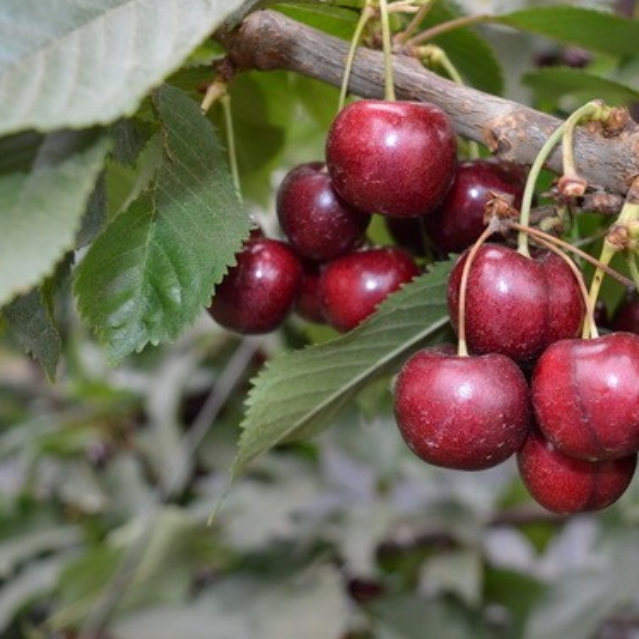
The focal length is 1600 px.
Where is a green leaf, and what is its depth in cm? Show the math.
Pixel: (166, 238)
Opposite edges: (115, 357), (211, 125)
Span in pixels = sqrt((211 - 115)**2 + (357 - 125)**2) = 251 px
Physical span ~ 5.4 cm
Depth = focal length * physical span / span in pixels = 1600 * 5.4 / 251 = 34.4 cm
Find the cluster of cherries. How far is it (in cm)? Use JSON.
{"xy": [549, 347], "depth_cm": 32.1}
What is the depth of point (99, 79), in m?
0.278
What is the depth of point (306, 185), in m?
0.370
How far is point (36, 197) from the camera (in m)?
0.278
